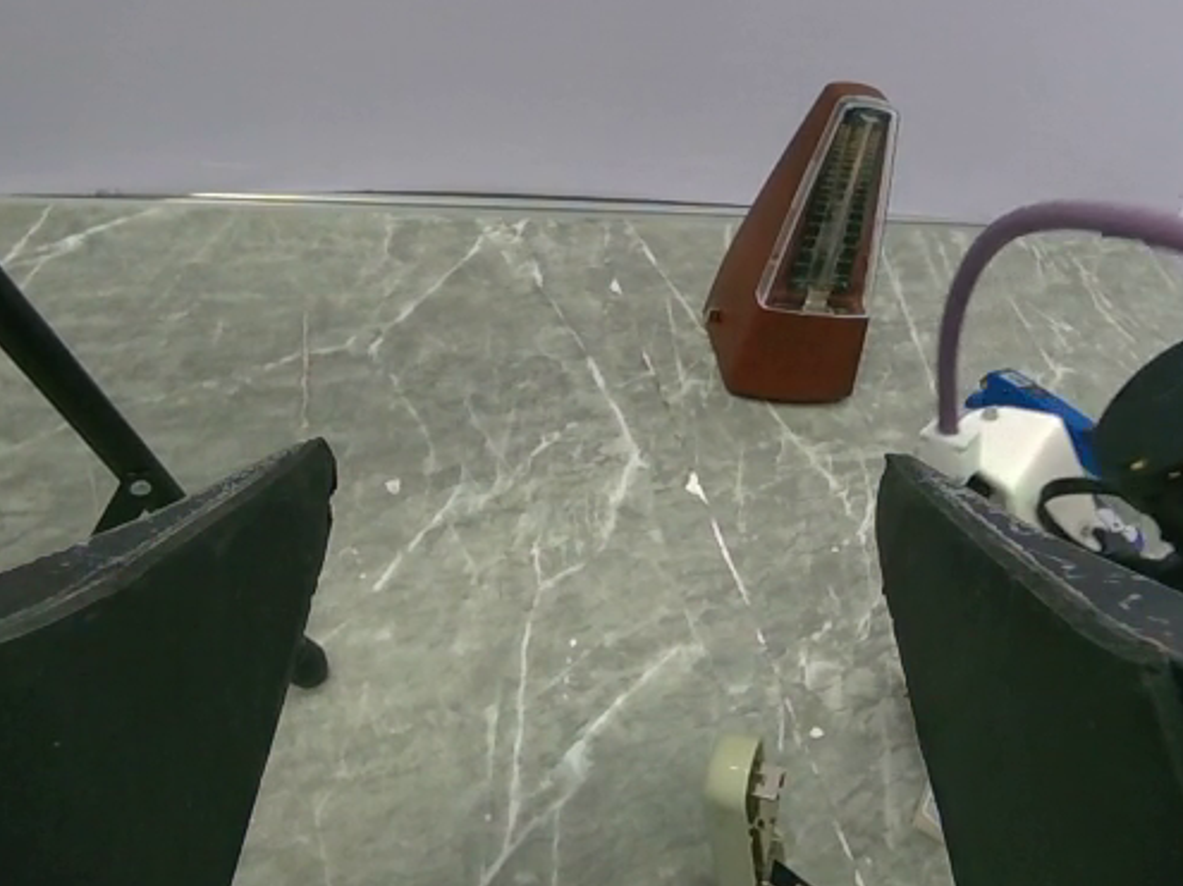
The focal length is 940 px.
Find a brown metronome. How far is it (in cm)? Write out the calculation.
Location: (794, 278)
Endpoints: (772, 401), (823, 92)
Span in the image = √((823 − 772)² + (401 − 92)²) = 313 px
True span ≈ 20.3 cm
Distance from the camera = focal length × true span / span in the image = 940 × 20.3 / 313 = 61.0 cm
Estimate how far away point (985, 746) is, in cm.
10.0
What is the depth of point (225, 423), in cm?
52.6
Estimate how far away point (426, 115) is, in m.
0.718
